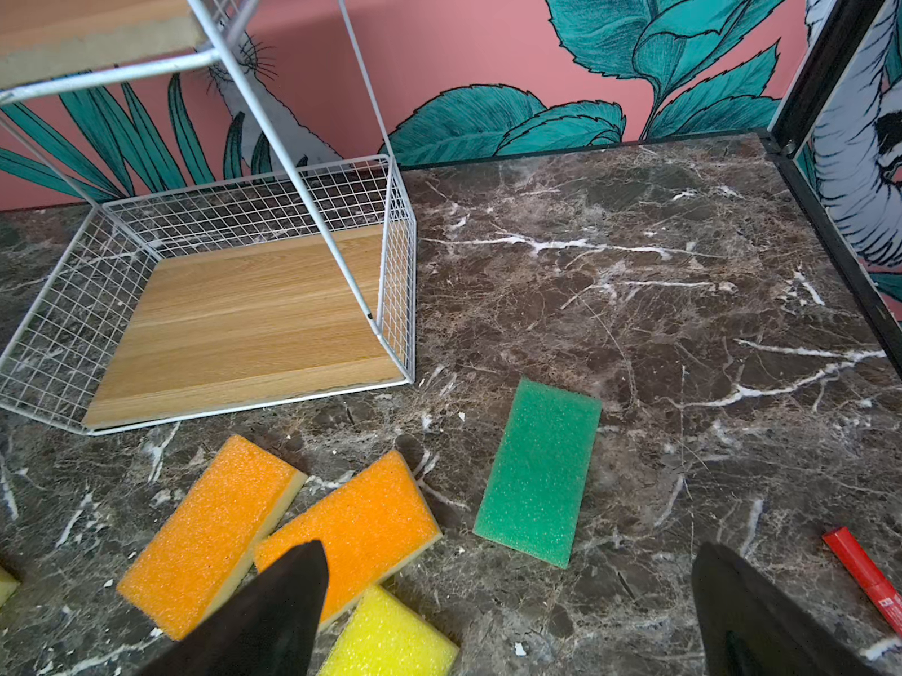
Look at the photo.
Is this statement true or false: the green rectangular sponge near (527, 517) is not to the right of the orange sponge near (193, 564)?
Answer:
false
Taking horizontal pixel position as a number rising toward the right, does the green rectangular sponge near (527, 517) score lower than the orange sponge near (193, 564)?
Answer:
no
